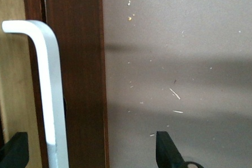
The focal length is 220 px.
In the wrist camera image, does the gripper need to move up or down to point straight at the white bar handle at pixel (51,89)?

up

How big is the sideways gap from the hand to the white bar handle at pixel (51,89), and which way (cm)?

left 2.1

